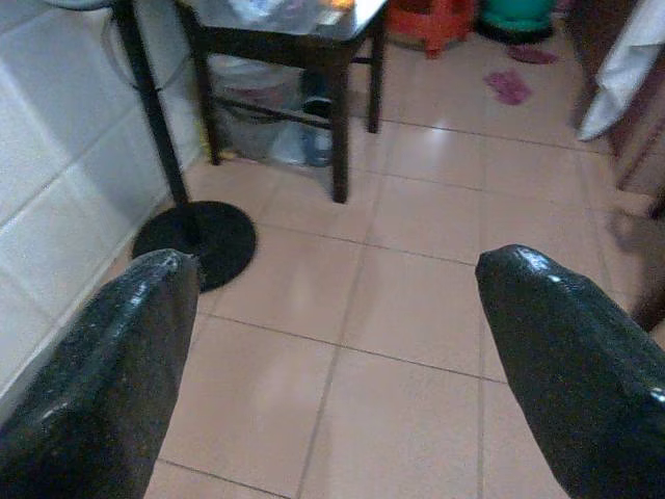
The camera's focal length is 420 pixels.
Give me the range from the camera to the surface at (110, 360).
Its depth is about 6.2 centimeters.
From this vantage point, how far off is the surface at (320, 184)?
Looks like 116.0 centimeters.
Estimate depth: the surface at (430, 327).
87.8 centimeters.
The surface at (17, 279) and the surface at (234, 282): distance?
Estimated: 39.5 centimeters.
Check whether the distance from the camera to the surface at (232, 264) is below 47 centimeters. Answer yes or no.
No.
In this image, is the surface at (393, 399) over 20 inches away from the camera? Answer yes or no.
Yes.
